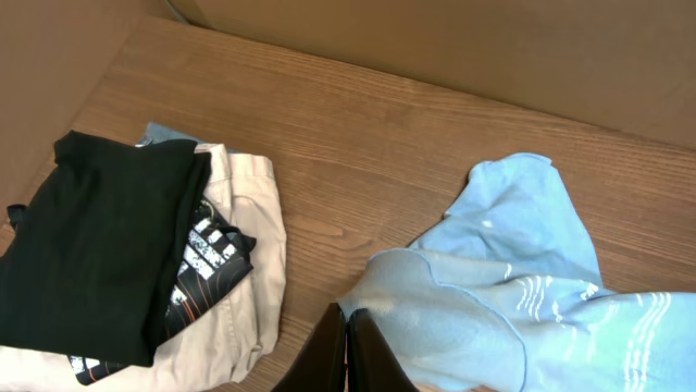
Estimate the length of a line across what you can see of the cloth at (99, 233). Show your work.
True size ≈ 21.1 cm
Opposite edges: (65, 353), (125, 144)
Size in pixels = √((125 − 65)² + (353 − 144)²) = 217 px
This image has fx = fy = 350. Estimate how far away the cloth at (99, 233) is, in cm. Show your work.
Depth = focal length × true size ÷ size in pixels = 350 × 21.1 ÷ 217 = 34.0 cm
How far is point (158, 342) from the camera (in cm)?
32.1
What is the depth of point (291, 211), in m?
0.482
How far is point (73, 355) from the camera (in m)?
0.308
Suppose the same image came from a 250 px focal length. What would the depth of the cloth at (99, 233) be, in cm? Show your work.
Depth = focal length × true size ÷ size in pixels = 250 × 21.1 ÷ 217 = 24.3 cm
